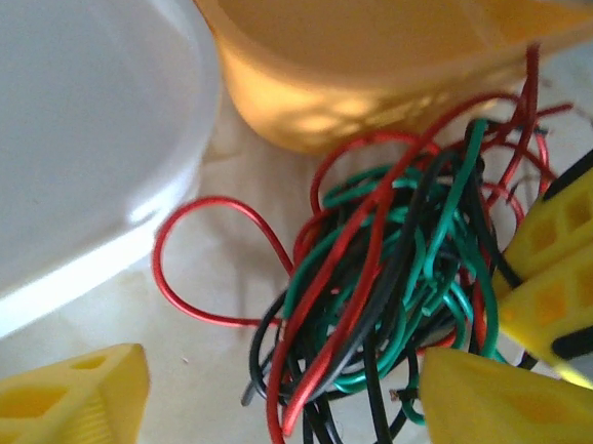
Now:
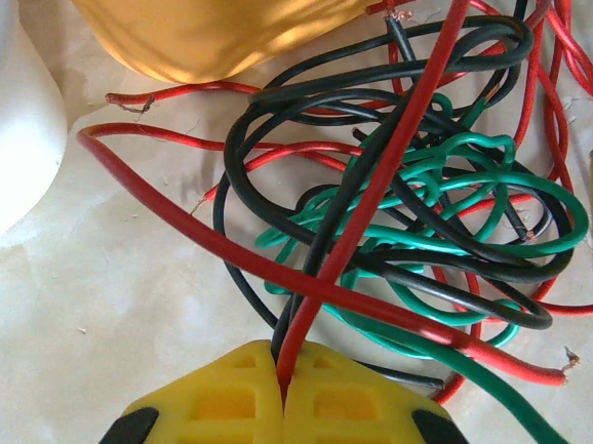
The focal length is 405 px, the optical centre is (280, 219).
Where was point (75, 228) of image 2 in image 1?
[190, 264]
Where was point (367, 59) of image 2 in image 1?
hidden
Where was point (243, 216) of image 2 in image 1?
hidden
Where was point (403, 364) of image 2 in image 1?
out of view
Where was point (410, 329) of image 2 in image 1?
on the gripper
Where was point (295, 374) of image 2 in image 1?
on the gripper
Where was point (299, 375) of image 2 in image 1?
on the gripper
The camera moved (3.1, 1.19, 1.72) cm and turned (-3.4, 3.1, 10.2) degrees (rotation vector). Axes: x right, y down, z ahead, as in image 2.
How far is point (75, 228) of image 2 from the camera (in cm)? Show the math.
Match in image 1: (190, 264)
Lens distortion: small
Without the rotation = (190, 264) rotated by (3.4, -3.1, -10.2) degrees = (175, 258)
Disparity in x = 175 − 75 = 100 px
Pixels from centre = 175 − 280 = -105 px
Depth = (focal length × move right − pixels from centre × move ahead) / disparity = (405 × 3.1 − (-105) × 1.72) / 100 = (1255.5 − (-180.6)) / 100 = 1436.1 / 100 = 14.4 cm
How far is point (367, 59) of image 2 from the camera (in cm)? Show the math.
Match in image 1: hidden, so can't triangulate
Estimated depth ≈ 17.1 cm
